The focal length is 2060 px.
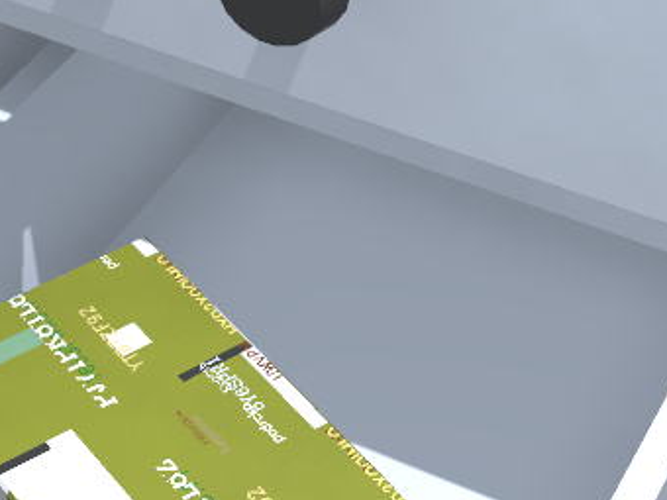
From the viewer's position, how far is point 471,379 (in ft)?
1.833

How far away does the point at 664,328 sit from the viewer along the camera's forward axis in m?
0.575

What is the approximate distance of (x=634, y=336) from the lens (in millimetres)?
572

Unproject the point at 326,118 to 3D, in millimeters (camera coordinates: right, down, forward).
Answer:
(-2, -31, 477)

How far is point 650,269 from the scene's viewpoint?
592 mm

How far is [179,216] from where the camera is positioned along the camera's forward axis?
604 mm

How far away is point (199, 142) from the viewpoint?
0.627 meters

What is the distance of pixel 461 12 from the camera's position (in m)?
0.423

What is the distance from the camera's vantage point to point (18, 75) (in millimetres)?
526

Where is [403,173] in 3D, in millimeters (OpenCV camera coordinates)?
(21, -23, 621)

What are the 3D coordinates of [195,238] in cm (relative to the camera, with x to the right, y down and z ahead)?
(-4.0, -0.3, 59.7)

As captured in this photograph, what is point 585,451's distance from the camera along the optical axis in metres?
0.541
